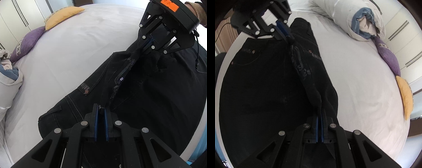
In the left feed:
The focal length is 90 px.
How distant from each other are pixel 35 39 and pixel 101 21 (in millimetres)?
490

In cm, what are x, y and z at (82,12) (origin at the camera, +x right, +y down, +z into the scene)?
(-18.3, -65.4, 57.9)

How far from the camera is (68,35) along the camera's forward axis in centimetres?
37.0

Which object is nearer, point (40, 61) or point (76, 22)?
point (40, 61)

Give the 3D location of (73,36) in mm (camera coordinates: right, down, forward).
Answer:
(-140, -227, 350)

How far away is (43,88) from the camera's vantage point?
0.228 meters

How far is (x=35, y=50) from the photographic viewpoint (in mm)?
386

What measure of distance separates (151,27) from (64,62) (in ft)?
0.871

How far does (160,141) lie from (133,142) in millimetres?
26

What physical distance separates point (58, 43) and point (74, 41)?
0.321 feet

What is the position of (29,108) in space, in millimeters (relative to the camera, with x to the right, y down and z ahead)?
(-241, 79, 201)

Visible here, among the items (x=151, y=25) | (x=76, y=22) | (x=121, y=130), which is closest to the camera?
(x=121, y=130)

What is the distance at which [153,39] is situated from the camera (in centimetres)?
12.9

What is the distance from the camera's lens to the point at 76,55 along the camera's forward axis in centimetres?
27.1

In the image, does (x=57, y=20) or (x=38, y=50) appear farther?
(x=57, y=20)

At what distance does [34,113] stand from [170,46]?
0.371 meters

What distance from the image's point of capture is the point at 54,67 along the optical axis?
261mm

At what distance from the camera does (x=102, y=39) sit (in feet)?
0.976

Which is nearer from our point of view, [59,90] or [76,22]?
[59,90]

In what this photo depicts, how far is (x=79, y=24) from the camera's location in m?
0.415

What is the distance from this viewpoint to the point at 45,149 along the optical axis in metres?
0.043

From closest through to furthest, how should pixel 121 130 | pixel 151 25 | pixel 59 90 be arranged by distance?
pixel 121 130
pixel 151 25
pixel 59 90

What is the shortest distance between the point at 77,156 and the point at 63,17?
2.863ft
